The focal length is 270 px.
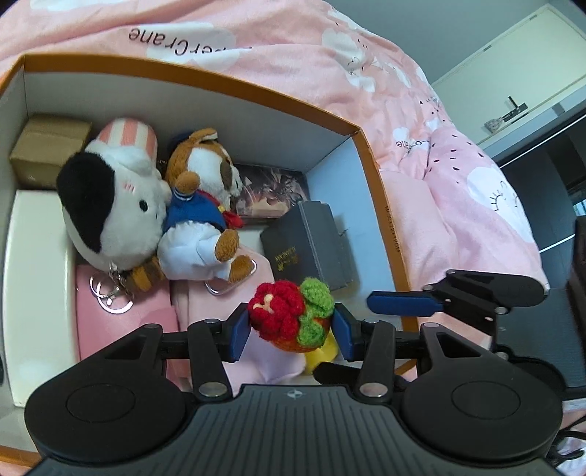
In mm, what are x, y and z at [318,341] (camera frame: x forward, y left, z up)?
(133, -13, -50)

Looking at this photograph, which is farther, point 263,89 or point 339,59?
point 339,59

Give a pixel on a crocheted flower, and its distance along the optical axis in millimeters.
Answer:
(289, 315), 133 millimeters

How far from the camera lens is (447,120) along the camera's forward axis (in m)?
0.92

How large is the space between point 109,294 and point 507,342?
0.818 feet

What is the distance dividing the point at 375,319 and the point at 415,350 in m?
0.14

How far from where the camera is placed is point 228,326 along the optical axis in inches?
4.22

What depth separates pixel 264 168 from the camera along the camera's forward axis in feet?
0.90

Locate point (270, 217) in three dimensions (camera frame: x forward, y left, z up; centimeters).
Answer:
(26.2, 2.3, 2.6)

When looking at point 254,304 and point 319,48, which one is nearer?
point 254,304

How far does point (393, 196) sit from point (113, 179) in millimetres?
299

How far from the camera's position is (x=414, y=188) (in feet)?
1.13

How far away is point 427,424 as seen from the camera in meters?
0.04

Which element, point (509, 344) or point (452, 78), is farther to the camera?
point (452, 78)

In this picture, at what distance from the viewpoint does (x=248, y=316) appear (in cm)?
13.1

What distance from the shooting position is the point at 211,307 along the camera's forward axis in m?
0.19

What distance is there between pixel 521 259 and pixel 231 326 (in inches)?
15.78

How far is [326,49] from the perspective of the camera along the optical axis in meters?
0.39
